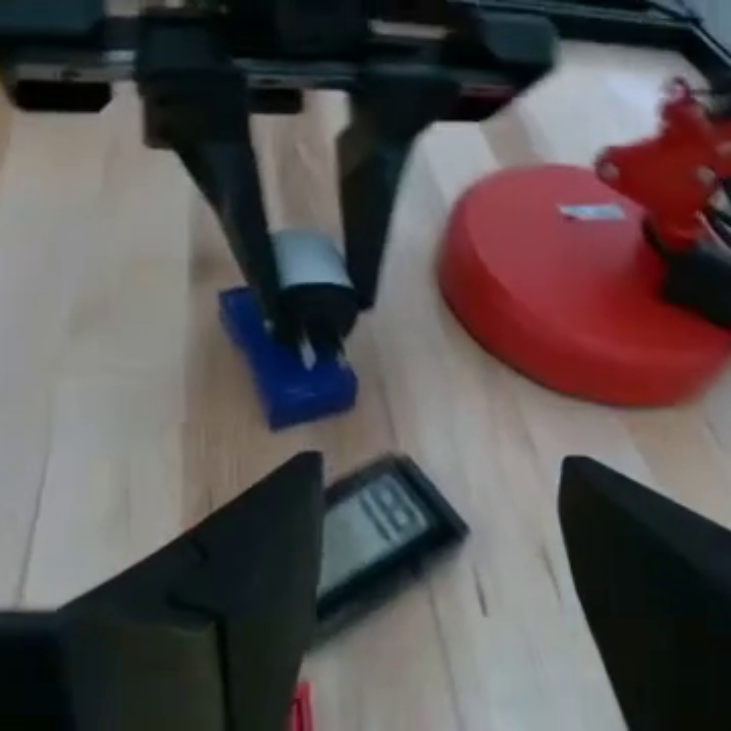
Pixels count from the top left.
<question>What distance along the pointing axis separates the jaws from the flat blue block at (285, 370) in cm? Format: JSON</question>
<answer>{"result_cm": 12.7}</answer>
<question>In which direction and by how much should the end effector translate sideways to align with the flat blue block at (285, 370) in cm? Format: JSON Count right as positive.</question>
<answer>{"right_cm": -4.6}</answer>
